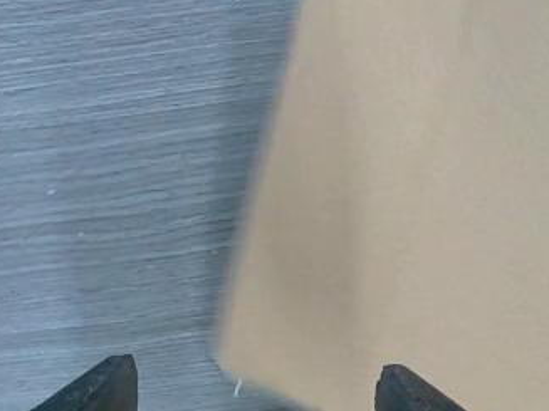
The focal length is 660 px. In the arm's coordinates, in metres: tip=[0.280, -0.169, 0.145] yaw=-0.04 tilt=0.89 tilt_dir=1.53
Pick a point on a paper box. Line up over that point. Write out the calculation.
Paper box: pixel (524, 185)
Where the gripper would land: (252, 335)
Gap right in the image ≈ 0.118 m
Gap up in the image ≈ 0.067 m
Image right, in the arm's axes = (cos(yaw), sin(yaw)) = (cos(-0.04), sin(-0.04)) = (0.999, -0.040)
Image up, in the arm's axes = (-sin(yaw), cos(yaw)) = (0.040, 0.999)
Move = gap right × image right + gap up × image up = 0.118 × (0.999, -0.040) + 0.067 × (0.040, 0.999) = (0.121, 0.062) m
Target = tip + move = (0.280, -0.169) + (0.121, 0.062) = (0.401, -0.107) m
Distance to move = √(0.121² + 0.062²) = 0.136 m
Lined up before moving (within 0.02 m)? 0.136 ≥ 0.02, so no
